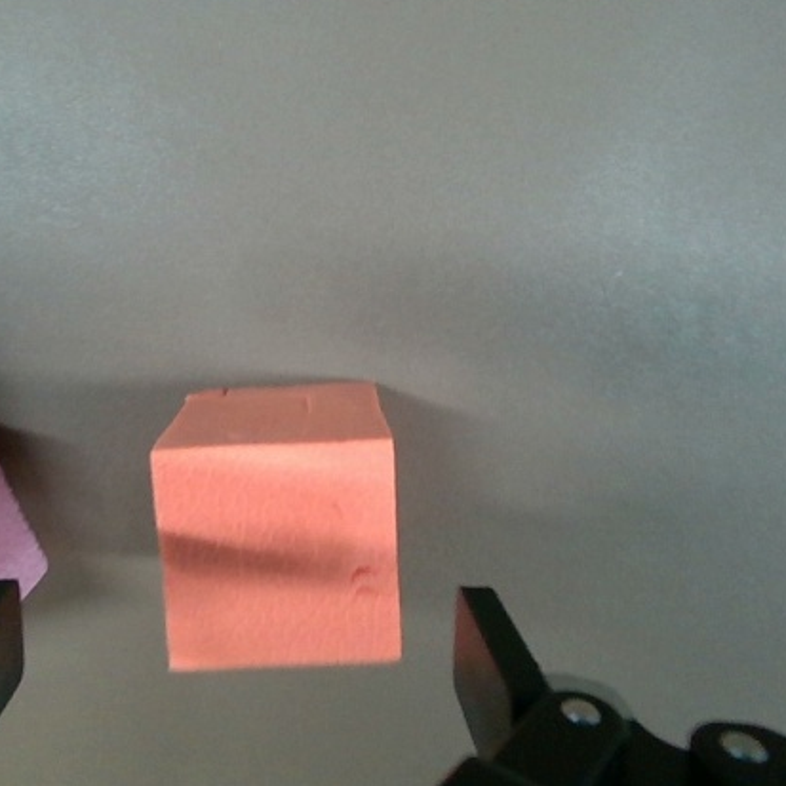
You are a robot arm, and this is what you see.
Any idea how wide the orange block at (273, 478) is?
5.9cm
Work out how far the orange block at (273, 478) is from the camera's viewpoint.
18.1cm
